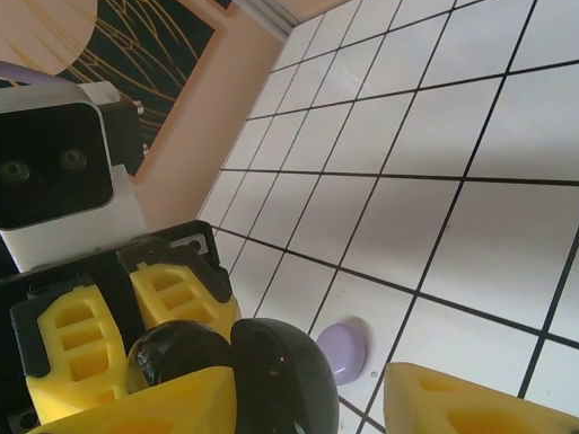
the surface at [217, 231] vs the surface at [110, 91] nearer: surface at [110, 91]
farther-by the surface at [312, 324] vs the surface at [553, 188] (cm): 12.6
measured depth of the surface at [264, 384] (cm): 9.7
